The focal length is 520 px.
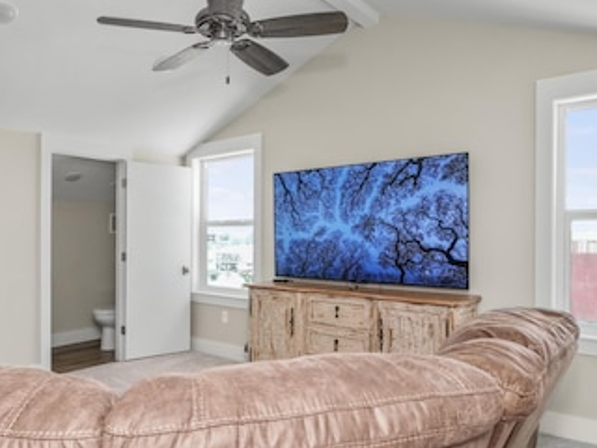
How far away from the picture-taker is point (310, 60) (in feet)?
15.7

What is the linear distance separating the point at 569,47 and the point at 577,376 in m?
2.08

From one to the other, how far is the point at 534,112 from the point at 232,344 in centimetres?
333

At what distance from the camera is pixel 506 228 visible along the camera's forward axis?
3.82 m

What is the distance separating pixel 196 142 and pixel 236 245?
1.19 m

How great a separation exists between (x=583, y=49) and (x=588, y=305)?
5.27 ft

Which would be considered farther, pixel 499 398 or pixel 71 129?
pixel 71 129

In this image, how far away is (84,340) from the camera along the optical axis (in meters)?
5.88

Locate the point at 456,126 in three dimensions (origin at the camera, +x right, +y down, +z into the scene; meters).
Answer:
(1.12, -0.71, 4.03)

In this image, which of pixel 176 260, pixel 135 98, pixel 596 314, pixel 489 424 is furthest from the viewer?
pixel 176 260

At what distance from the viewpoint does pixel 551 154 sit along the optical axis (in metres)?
3.65

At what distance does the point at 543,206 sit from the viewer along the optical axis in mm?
3662

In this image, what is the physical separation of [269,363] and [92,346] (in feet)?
17.2

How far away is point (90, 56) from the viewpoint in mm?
3731

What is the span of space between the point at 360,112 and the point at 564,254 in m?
1.87

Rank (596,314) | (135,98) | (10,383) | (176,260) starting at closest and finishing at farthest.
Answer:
(10,383) < (596,314) < (135,98) < (176,260)

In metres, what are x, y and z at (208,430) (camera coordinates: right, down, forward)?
(-0.15, 0.33, 0.82)

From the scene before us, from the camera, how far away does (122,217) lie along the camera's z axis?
4960 millimetres

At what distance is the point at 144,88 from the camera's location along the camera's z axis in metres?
4.32

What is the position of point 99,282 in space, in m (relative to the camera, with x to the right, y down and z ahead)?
(-2.45, 0.72, 6.08)

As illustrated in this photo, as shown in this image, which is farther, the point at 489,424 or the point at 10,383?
the point at 489,424

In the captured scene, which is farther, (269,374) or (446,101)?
(446,101)

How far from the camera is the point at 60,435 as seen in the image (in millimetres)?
765
